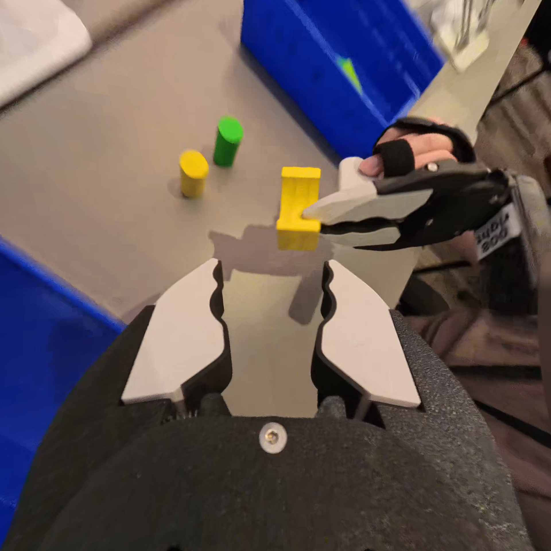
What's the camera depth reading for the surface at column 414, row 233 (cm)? 20.4
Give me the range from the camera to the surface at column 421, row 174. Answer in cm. 15.5
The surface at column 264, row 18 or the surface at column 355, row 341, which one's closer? surface at column 355, row 341
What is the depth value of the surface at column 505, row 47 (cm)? 75.5
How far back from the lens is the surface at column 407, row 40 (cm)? 39.5
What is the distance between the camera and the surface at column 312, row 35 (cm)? 29.6
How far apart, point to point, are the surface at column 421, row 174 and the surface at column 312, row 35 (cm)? 28.1
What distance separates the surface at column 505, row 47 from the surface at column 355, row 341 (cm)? 125.4
